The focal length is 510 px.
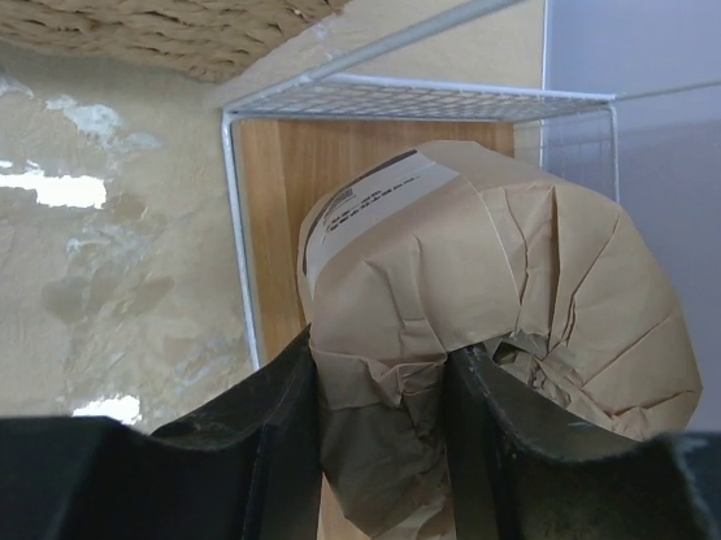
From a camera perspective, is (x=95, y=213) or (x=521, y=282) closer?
(x=521, y=282)

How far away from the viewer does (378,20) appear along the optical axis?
11.25 inches

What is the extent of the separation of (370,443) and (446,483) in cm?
2.4

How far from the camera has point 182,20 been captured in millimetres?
165

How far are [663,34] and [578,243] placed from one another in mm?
295

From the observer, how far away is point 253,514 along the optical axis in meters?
0.066

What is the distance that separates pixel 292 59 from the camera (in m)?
0.256

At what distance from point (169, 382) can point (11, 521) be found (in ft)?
0.713

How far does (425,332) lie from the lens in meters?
0.123

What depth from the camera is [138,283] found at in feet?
0.739

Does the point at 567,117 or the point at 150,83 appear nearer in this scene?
the point at 150,83

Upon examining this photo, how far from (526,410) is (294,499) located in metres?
0.043

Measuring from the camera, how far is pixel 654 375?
14.5 centimetres

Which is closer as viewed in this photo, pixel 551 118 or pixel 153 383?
pixel 153 383

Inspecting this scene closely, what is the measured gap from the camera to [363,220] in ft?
0.460

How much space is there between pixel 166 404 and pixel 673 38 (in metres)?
0.384

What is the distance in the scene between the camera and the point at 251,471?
0.210 ft

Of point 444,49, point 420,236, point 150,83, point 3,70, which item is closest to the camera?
point 420,236

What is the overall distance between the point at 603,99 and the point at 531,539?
0.900ft

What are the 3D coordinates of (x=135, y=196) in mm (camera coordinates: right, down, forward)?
(-95, -31, 222)

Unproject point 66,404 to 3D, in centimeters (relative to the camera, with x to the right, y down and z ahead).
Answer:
(-12.0, 5.5, 21.4)

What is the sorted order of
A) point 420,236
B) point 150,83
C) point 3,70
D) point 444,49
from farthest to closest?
point 444,49
point 150,83
point 3,70
point 420,236

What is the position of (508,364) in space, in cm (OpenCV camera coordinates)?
(4.2, 2.7, 14.2)
